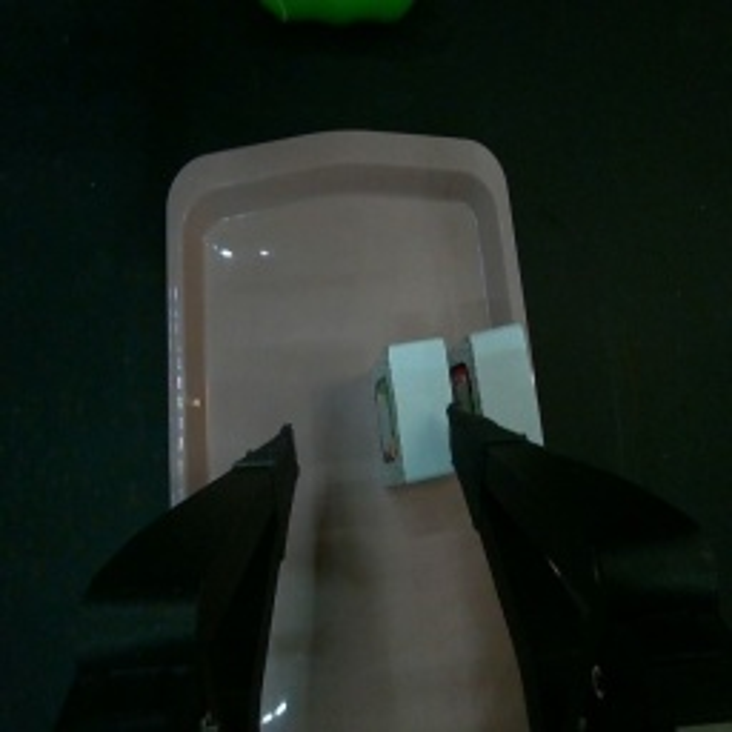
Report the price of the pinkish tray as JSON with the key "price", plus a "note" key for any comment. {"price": null, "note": "The price can't be told from the photo."}
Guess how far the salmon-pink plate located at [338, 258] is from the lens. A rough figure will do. about 178 mm
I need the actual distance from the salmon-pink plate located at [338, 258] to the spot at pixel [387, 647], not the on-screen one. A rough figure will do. about 113 mm
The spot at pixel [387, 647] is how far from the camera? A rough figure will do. about 165 mm
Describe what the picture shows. A dark two-fingered gripper is over a pinkish tray on a dark surface, with two pale box-like blocks at the tray's right side and part of a bright green object at the top edge.
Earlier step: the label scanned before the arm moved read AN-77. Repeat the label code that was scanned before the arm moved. It was AN-77.
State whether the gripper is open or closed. The gripper is open.
